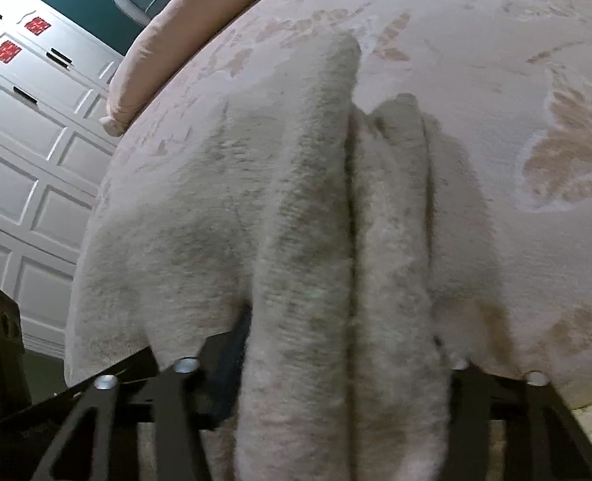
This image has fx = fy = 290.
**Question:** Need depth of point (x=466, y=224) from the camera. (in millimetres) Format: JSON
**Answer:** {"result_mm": 101}

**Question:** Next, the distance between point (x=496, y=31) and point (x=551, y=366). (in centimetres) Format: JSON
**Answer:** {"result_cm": 18.8}

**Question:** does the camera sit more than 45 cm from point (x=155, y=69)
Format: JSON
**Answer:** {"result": true}

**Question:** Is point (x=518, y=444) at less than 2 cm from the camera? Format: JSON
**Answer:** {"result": false}

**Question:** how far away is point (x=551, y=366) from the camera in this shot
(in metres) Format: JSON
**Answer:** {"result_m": 0.062}

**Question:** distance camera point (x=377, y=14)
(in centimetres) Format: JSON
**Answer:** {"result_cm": 18.7}

